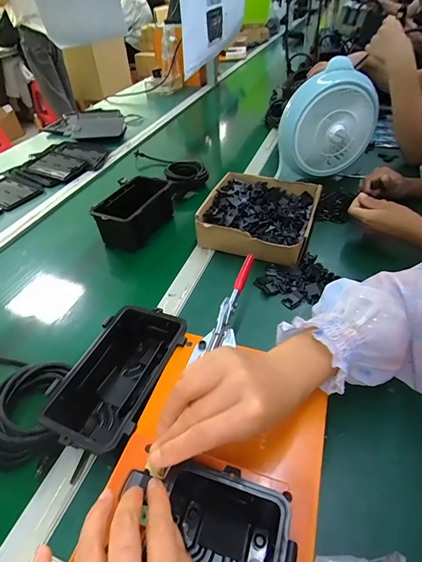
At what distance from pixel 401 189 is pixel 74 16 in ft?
2.740

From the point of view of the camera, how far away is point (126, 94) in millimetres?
1494

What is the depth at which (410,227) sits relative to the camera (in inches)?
22.15

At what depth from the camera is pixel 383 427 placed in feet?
1.309

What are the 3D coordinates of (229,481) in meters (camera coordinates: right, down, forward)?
(0.015, 0.161, 0.267)

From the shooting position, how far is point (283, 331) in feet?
1.200

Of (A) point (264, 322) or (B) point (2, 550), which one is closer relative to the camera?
(B) point (2, 550)

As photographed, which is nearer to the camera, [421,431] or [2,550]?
[2,550]

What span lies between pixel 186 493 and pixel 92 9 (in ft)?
3.293

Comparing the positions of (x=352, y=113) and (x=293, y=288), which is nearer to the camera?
(x=293, y=288)

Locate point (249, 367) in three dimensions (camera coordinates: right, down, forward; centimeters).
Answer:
(3.2, 7.0, 27.1)

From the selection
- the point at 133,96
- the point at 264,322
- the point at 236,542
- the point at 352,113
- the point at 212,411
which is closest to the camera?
the point at 212,411

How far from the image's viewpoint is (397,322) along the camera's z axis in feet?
1.114

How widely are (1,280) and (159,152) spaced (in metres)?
1.328

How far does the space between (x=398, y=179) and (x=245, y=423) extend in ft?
2.170

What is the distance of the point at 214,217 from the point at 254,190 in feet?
0.462

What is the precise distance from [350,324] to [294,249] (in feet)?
0.835

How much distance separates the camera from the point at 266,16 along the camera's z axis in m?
2.083

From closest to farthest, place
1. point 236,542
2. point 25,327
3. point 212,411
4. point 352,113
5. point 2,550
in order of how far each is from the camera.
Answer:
1. point 212,411
2. point 236,542
3. point 2,550
4. point 25,327
5. point 352,113

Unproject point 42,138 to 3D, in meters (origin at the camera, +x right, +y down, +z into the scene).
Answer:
(-0.620, -0.526, 1.224)

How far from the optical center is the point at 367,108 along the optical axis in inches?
27.46

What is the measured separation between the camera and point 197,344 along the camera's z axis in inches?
15.28

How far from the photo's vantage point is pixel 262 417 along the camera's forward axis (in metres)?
0.243
